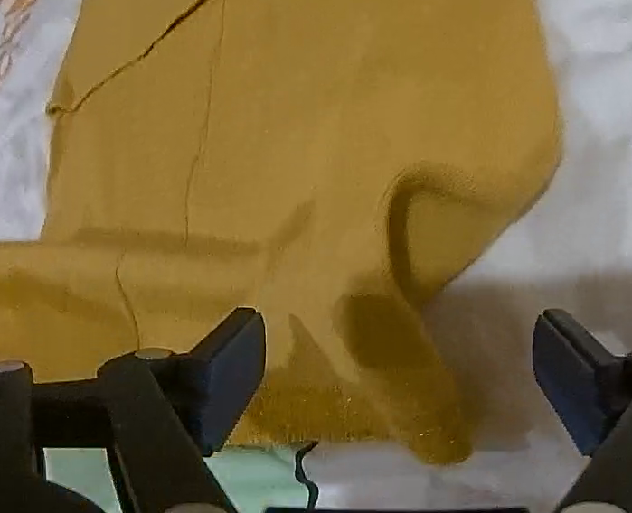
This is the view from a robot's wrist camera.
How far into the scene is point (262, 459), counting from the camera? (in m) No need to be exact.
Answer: 0.21
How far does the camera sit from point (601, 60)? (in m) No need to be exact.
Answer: 0.17
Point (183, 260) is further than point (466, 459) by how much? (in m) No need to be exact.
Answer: 0.09
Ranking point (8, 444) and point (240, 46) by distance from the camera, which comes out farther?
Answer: point (240, 46)
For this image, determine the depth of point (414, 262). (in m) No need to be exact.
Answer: 0.19
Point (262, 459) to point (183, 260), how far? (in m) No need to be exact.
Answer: 0.09
